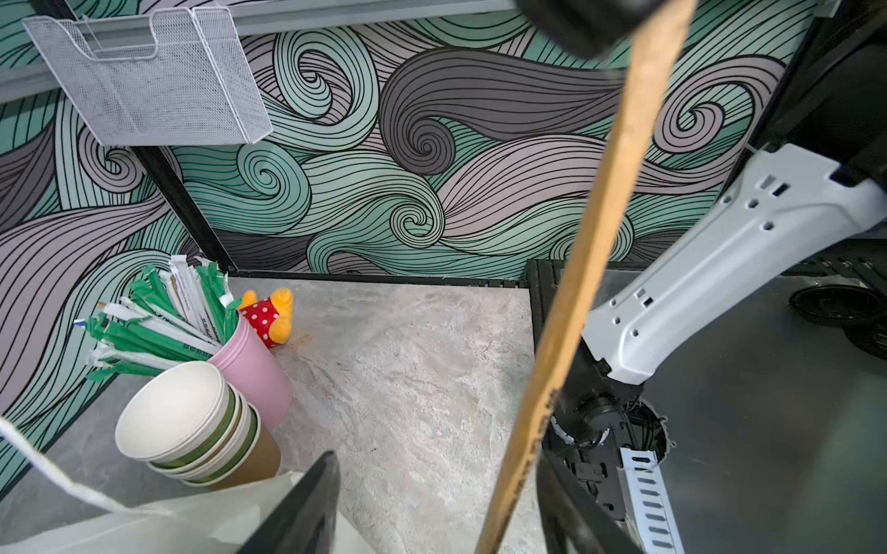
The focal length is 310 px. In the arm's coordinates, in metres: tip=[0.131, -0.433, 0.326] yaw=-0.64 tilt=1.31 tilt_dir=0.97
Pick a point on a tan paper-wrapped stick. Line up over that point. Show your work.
Tan paper-wrapped stick: at (596, 235)
Where the gripper would land: below the picture
Error right in the picture ≈ 0.034 m
Error up in the picture ≈ 0.006 m
Picture right, in the arm's axes = (cos(yaw), sin(yaw)) = (cos(-0.64), sin(-0.64)) = (0.802, -0.597)
Picture up, in the arm's axes = (-sin(yaw), cos(yaw)) = (0.597, 0.802)
Move = error right · picture right + error up · picture up = 0.034 · (0.802, -0.597) + 0.006 · (0.597, 0.802) = (0.031, -0.015) m
New position = tip + move = (0.131, -0.433) + (0.031, -0.015) = (0.162, -0.448) m
Distance to move = √(0.031² + (-0.015)²) = 0.034 m
Lined up already (within 0.02 m)? 0.034 ≥ 0.02, so no
